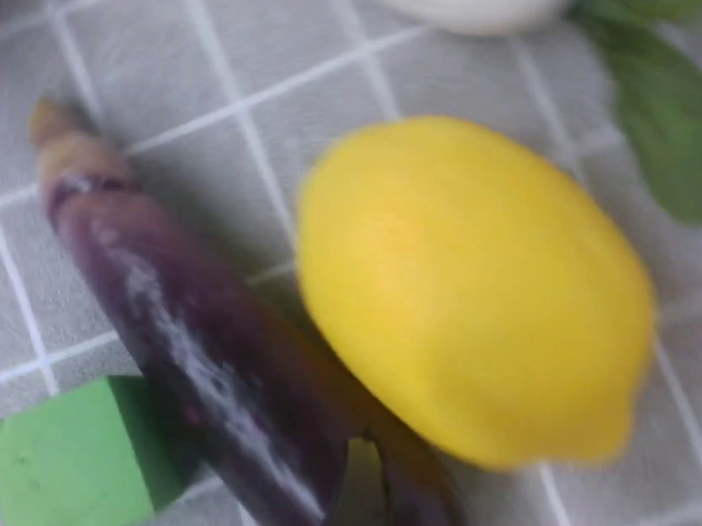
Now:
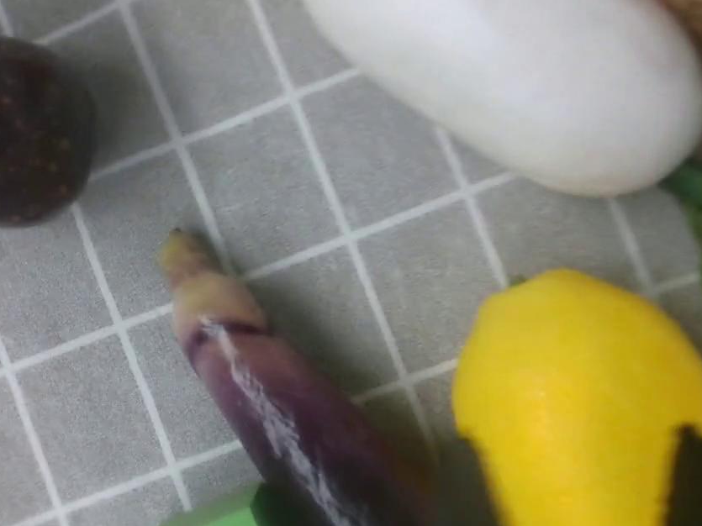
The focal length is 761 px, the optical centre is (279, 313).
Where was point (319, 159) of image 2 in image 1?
[209, 22]
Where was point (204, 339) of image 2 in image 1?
[65, 198]
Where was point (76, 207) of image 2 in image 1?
out of view
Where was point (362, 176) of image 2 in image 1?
[255, 38]
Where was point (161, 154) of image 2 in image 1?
[36, 25]
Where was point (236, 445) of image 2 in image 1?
[113, 333]
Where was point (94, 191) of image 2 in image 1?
out of view
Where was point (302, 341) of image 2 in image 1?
[186, 217]
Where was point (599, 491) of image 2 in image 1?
[479, 317]
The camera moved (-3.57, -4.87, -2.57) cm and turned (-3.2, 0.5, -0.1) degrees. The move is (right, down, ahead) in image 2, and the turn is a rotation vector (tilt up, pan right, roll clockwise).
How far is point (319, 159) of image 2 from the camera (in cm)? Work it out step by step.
In image 1: (209, 22)
Lens distortion: small
Corrected for the turn = (209, 22) rotated by (3.2, -0.5, 0.1) degrees = (201, -28)
Disparity in y = -28 - 159 = -187 px
Pixels from centre = -28 - 313 = -341 px
Depth = (focal length · move down - pixels from centre · move ahead) / disparity = (761 · (-4.87) - (-341) · (-2.57)) / (-187) = (-3706.07 - 876.37) / (-187) = -4582.44 / (-187) = 24.5 cm
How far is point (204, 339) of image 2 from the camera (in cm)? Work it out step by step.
In image 1: (65, 198)
Lens distortion: small
Corrected for the turn = (65, 198) rotated by (3.2, -0.5, 0.1) degrees = (56, 153)
Disparity in y = 153 - 339 = -186 px
Pixels from centre = 153 - 313 = -160 px
Depth = (focal length · move down - pixels from centre · move ahead) / disparity = (761 · (-4.87) - (-160) · (-2.57)) / (-186) = (-3706.07 - 411.2) / (-186) = -4117.27 / (-186) = 22.1 cm
